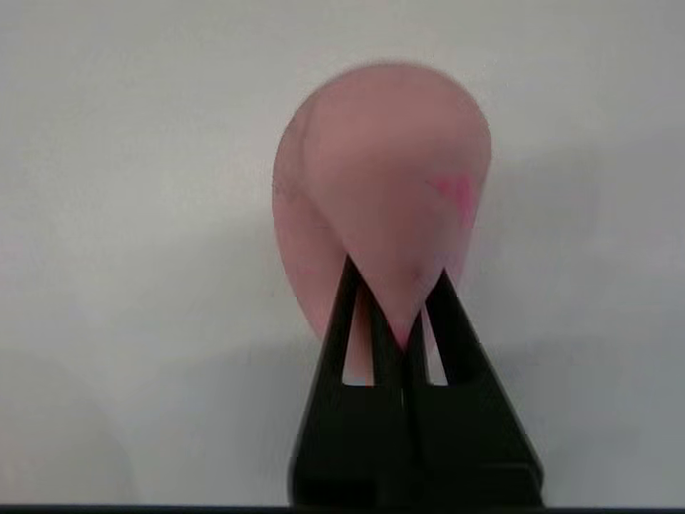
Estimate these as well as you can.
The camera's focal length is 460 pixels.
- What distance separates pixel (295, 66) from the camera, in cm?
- Estimated at 14.9 centimetres.
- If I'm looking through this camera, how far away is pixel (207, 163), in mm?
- Depth: 151 millimetres.
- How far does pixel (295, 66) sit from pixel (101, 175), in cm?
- Close to 7.3 centimetres.
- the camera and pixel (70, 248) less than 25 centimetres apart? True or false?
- true
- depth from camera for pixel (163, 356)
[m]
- Depth: 0.155 metres.
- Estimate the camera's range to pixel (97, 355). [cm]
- Looks like 15.5 centimetres.
